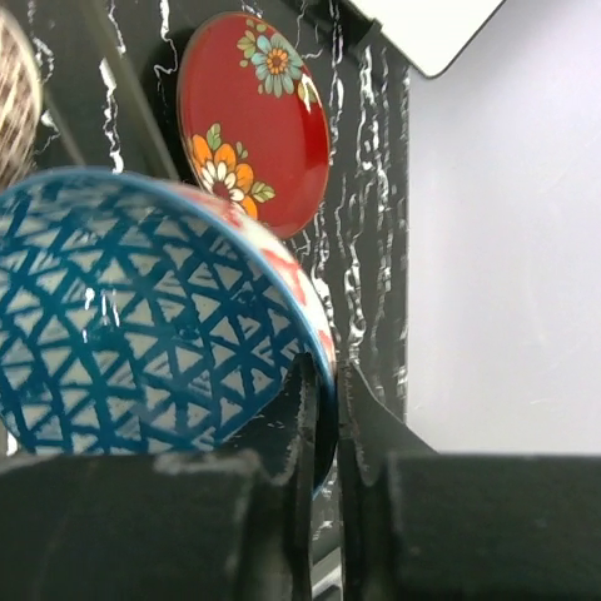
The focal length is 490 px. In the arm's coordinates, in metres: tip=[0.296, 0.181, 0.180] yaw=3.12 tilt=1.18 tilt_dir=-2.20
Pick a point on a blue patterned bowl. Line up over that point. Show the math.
Blue patterned bowl: at (134, 322)
Going straight down, the gripper lands at: (241, 361)
Error right in the picture ~ -0.020 m
Error up in the picture ~ 0.015 m
Picture right, in the arm's axes = (cos(yaw), sin(yaw)) = (cos(3.12), sin(3.12)) = (-1.000, 0.022)
Picture up, in the arm's axes = (-sin(yaw), cos(yaw)) = (-0.022, -1.000)
Move = error right * picture right + error up * picture up = -0.020 * (-1.000, 0.022) + 0.015 * (-0.022, -1.000) = (0.020, -0.015) m
New position = tip + move = (0.296, 0.181) + (0.020, -0.015) = (0.316, 0.166) m
Distance to move = sqrt(0.020**2 + (-0.015)**2) = 0.025 m
Already lined up (within 0.02 m)? 0.025 >= 0.02, so no
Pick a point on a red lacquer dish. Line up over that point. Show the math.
Red lacquer dish: at (251, 115)
Going straight down, the gripper lands at: (241, 361)
Error right in the picture ~ 0.137 m
Error up in the picture ~ 0.159 m
Picture right, in the arm's axes = (cos(yaw), sin(yaw)) = (cos(3.12), sin(3.12)) = (-1.000, 0.022)
Picture up, in the arm's axes = (-sin(yaw), cos(yaw)) = (-0.022, -1.000)
Move = error right * picture right + error up * picture up = 0.137 * (-1.000, 0.022) + 0.159 * (-0.022, -1.000) = (-0.140, -0.156) m
New position = tip + move = (0.296, 0.181) + (-0.140, -0.156) = (0.156, 0.025) m
Distance to move = sqrt((-0.140)**2 + (-0.156)**2) = 0.210 m
Already lined up (within 0.02 m)? 0.210 >= 0.02, so no
